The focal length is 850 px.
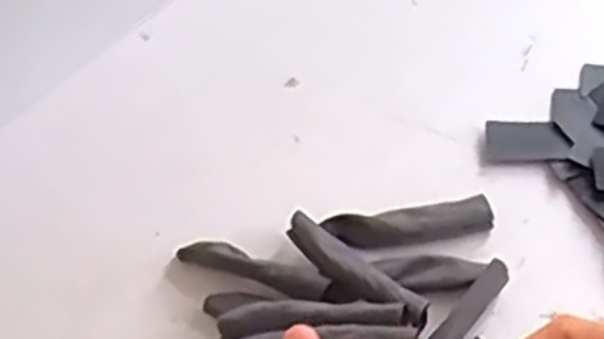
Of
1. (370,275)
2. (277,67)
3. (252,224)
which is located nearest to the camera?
(370,275)

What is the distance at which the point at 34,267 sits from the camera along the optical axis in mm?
803

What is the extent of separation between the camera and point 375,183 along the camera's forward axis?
794 mm

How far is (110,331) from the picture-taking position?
2.474 feet

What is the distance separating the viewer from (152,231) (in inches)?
31.40

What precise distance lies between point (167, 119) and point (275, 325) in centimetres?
30.4

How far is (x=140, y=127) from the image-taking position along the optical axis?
89.5 centimetres

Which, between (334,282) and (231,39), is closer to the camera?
(334,282)

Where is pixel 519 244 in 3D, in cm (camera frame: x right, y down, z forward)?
(18.8, 6.5, 72.7)

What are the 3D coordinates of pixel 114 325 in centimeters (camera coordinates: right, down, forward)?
(-15.9, 13.3, 75.7)

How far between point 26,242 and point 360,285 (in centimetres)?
32.7

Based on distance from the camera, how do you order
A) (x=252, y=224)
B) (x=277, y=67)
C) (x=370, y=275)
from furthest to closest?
(x=277, y=67) → (x=252, y=224) → (x=370, y=275)

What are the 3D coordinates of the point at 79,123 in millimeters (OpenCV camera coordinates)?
(-229, -48, 909)

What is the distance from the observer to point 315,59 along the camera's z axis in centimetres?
87.7

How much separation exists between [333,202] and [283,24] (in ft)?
0.72

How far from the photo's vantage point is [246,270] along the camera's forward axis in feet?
2.40

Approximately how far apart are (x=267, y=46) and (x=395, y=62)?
0.454 feet

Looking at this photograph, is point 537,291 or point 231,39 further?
point 231,39

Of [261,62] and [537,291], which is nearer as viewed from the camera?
[537,291]

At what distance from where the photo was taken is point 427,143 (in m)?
0.79

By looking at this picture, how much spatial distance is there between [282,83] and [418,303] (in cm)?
30.6

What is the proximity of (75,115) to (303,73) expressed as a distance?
0.24 metres

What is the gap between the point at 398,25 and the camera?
0.89 meters
